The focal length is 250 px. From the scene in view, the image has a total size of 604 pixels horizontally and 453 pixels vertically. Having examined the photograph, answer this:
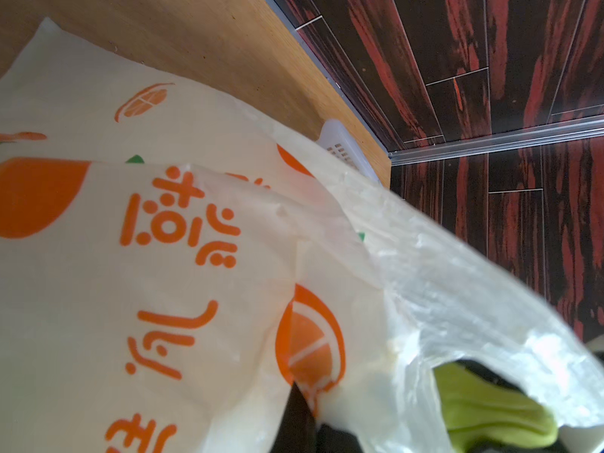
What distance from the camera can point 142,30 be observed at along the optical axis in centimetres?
25.6

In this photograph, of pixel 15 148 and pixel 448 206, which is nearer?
pixel 15 148

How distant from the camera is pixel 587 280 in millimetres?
518

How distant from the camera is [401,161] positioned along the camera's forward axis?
2.687ft

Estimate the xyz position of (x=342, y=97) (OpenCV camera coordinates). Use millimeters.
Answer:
(96, -274, 577)

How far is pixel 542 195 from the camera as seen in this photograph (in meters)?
0.595

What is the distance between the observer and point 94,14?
228 mm

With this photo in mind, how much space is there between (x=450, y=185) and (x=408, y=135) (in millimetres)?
186

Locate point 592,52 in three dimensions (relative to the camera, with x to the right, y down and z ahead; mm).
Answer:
(481, -271, 402)

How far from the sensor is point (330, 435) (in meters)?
0.063

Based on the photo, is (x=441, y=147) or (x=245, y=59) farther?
(x=441, y=147)

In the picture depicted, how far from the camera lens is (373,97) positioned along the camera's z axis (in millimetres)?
590

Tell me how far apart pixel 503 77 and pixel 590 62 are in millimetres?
124

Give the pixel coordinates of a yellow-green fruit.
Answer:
(489, 412)

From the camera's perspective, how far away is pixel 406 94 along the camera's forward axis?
56.2 centimetres

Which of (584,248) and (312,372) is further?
(584,248)

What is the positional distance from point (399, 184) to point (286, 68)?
546 mm

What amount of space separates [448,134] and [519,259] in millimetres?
349
